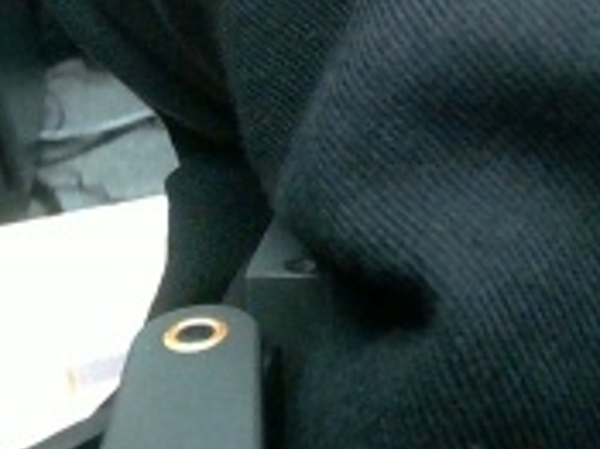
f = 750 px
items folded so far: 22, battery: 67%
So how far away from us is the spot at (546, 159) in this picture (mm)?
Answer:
56 mm
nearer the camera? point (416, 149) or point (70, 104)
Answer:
point (416, 149)
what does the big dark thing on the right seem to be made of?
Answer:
it looks like a ribbed, woven fabric.
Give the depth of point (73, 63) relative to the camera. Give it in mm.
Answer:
2409 mm
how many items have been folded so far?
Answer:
22 items have been folded so far.
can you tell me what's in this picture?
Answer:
a blurry close-up of dark ribbed fabric filling much of the view, with a dark rounded gripper part at the bottom, a bright white surface on the left and some greyish fabric behind it.
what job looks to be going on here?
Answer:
probably handling some fabric
